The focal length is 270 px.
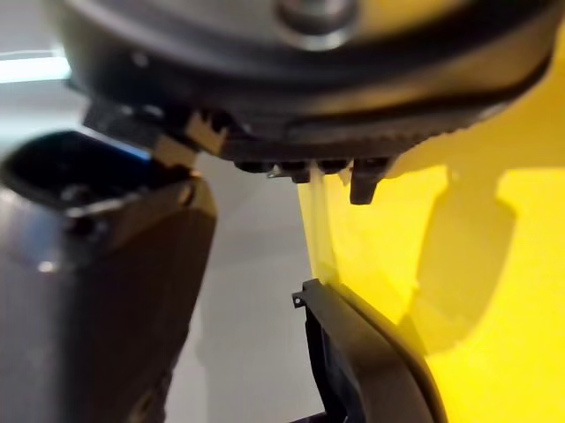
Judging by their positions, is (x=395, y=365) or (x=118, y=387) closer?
(x=118, y=387)

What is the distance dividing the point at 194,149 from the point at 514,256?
0.425 ft

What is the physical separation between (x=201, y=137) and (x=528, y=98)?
0.384 ft

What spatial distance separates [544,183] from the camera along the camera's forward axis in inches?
3.83

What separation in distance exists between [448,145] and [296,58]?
0.392ft

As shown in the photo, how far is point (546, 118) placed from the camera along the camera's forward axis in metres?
0.093

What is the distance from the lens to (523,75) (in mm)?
52

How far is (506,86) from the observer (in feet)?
0.175

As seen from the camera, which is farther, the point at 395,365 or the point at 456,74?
the point at 395,365

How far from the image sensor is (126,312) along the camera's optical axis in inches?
2.20

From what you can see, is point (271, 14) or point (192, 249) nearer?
point (271, 14)

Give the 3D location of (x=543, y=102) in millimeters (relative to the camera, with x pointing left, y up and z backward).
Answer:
(-90, 41, -93)

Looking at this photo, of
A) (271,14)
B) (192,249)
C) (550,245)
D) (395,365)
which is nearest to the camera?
(271,14)

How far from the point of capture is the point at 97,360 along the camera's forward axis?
0.170 feet

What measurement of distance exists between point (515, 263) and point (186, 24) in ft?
0.457

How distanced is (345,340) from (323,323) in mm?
29

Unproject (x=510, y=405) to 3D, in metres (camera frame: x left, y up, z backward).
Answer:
(-0.102, -0.087, -0.121)

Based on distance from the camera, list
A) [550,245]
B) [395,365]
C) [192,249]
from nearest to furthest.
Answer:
1. [192,249]
2. [550,245]
3. [395,365]

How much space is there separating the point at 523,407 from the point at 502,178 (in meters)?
0.101

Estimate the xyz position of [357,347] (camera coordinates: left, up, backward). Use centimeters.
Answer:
(-4.5, -8.7, -17.9)

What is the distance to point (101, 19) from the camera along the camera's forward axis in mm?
40

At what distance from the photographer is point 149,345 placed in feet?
0.212

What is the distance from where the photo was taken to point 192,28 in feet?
0.137
